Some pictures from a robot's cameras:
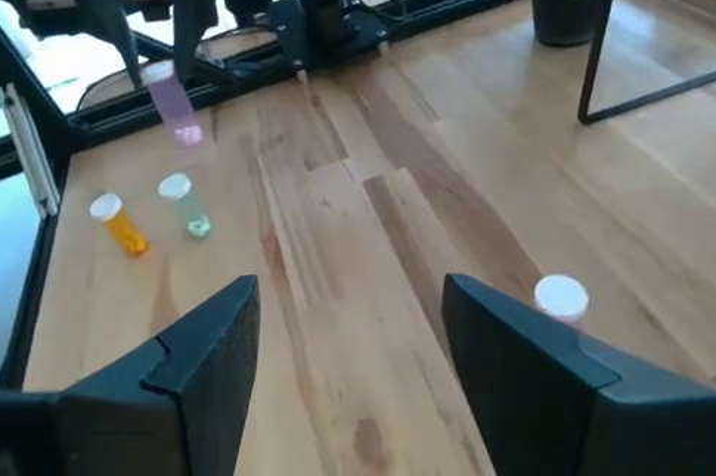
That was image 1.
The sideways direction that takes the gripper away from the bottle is right.
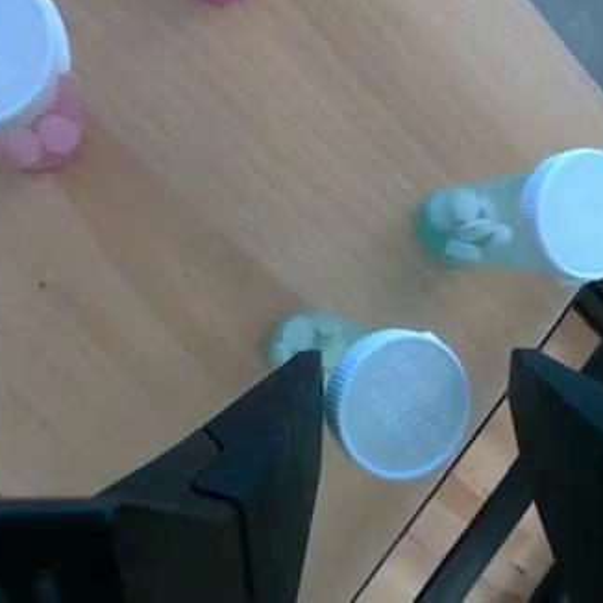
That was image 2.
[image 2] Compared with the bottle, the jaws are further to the left in the image.
